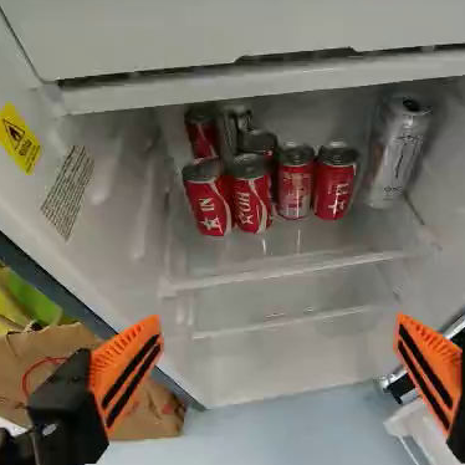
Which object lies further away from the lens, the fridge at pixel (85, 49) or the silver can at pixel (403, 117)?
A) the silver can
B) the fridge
A

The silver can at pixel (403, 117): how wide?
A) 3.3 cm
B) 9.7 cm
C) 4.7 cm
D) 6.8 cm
D

